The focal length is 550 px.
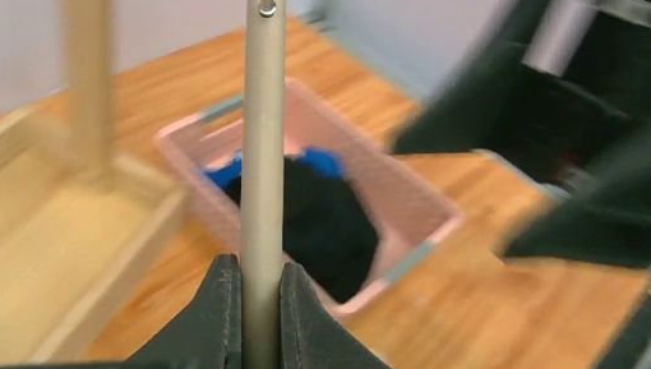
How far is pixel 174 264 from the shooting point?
23.06 inches

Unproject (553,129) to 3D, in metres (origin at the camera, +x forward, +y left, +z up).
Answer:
(0.291, -0.114, 0.027)

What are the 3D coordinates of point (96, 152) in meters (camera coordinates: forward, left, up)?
(0.571, 0.246, 0.034)

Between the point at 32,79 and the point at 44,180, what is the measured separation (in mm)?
158

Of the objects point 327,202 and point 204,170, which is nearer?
point 327,202

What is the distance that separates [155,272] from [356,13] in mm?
649

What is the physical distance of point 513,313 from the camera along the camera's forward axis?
2.148ft

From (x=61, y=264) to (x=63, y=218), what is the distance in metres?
0.062

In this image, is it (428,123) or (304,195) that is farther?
(304,195)

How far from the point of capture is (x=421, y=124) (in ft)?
0.894

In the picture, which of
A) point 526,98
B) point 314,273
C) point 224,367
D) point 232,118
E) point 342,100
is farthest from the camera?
point 342,100

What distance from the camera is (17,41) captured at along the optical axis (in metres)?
0.636

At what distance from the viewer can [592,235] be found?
232mm

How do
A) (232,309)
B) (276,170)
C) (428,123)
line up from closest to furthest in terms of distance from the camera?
(232,309) → (276,170) → (428,123)

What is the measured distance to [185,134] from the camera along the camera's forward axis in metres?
0.626

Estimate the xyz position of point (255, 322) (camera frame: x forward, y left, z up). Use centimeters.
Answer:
(12.0, 1.6, -3.1)

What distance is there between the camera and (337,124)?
69.2 centimetres

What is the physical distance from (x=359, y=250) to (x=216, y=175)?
203 millimetres

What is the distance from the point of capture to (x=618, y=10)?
0.883 feet

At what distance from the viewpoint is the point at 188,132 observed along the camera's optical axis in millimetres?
630

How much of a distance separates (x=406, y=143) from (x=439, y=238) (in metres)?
0.337

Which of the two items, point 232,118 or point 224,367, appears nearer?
point 224,367

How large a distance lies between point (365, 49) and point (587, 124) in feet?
2.592
